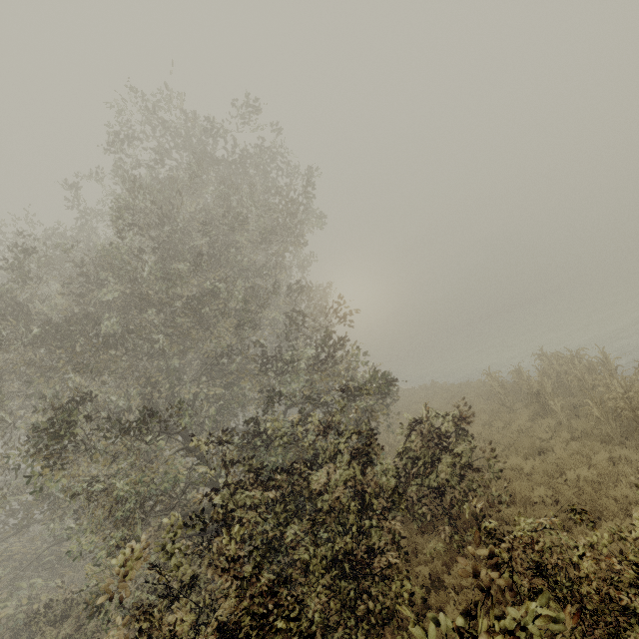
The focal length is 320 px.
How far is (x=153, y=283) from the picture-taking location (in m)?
9.03

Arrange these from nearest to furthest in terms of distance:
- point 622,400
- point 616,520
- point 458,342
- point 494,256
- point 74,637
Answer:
point 616,520, point 622,400, point 74,637, point 458,342, point 494,256

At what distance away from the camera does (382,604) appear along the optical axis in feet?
16.6

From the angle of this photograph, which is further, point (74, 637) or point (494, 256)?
point (494, 256)

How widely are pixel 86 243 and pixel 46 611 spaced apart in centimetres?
1282

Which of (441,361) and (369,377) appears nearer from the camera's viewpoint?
(369,377)

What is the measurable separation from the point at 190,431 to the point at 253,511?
5.79 metres

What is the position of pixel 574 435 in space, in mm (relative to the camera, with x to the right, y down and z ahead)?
(8702, 3968, 10898)

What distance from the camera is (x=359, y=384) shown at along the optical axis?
975 cm

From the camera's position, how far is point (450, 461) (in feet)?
26.0

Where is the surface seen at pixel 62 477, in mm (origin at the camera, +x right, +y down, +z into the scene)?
(-4696, 2891, 5836)

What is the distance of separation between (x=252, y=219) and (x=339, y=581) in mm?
12539

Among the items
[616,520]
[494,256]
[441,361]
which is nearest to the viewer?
[616,520]

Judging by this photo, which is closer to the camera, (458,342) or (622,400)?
(622,400)

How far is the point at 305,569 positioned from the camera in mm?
6285

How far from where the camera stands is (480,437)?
1328 cm

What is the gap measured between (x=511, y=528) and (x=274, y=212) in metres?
11.6

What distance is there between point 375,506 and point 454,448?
4.28 m

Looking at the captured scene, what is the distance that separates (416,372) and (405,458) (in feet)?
110

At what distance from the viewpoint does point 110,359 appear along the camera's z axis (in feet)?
28.2

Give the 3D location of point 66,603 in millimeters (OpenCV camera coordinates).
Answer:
(-7854, 8814, 9914)

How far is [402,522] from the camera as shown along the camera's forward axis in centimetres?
930
